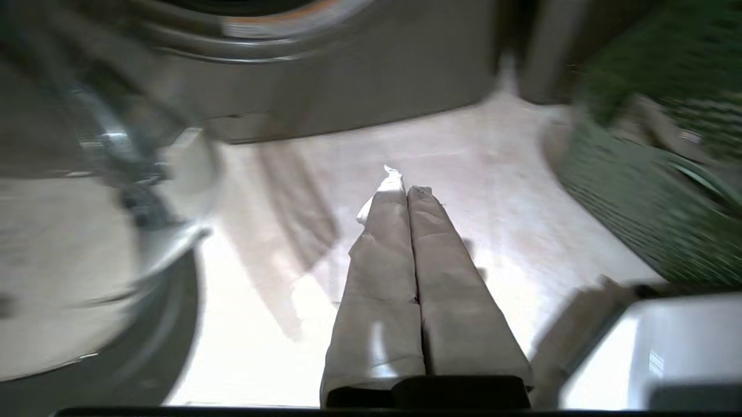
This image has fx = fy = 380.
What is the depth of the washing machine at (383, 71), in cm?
62.5
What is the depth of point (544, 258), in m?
0.726
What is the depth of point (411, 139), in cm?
83.8
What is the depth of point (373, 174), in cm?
83.9
